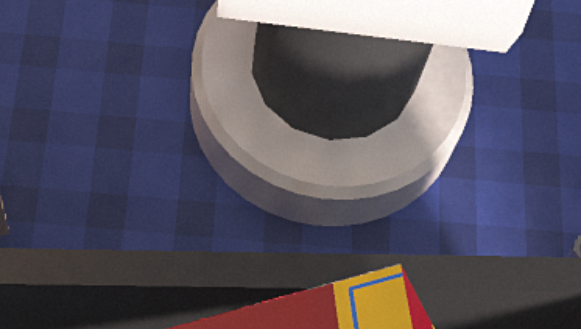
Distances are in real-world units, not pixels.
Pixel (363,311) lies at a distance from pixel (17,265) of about 12.4 cm.
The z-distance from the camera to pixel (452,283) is 37.8 cm.
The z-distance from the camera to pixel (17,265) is 36.6 cm.
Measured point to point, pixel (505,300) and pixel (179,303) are 10.5 cm apart.
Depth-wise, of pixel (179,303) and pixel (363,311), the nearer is pixel (363,311).
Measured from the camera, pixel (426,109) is 50.4 cm away.
